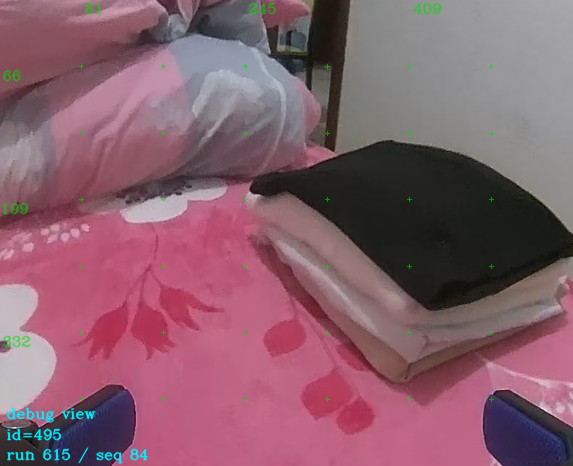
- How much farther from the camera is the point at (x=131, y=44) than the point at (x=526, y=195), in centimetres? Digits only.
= 22.3
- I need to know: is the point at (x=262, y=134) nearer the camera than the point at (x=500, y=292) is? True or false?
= false
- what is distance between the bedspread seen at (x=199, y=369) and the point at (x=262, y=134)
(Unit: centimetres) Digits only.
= 43.4
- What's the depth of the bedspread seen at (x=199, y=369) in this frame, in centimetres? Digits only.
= 44.0
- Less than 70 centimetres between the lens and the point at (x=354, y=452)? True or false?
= true
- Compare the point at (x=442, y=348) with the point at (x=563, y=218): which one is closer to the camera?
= point at (x=442, y=348)
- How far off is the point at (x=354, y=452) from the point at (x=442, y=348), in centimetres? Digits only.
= 12.4
